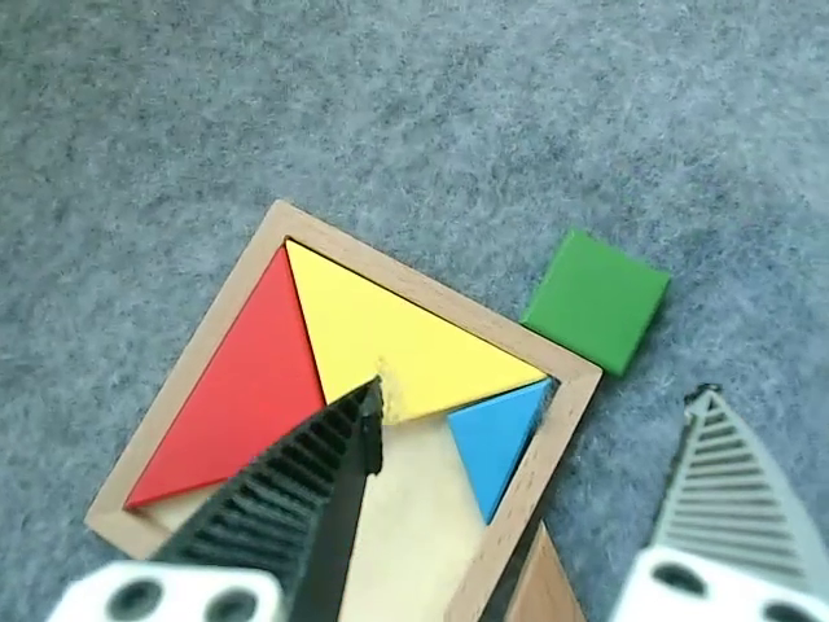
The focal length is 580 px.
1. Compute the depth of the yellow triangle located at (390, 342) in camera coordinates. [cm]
Roughly 18.8 centimeters.
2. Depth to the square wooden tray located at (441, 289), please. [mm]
Around 192 millimeters.
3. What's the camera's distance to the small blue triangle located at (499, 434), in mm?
It's 179 millimeters away.
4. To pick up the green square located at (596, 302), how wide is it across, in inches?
Around 1.4 inches across.
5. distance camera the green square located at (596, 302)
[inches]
Around 7.3 inches.
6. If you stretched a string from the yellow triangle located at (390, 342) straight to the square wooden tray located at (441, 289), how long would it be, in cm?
Roughly 2.4 centimeters in a straight line.
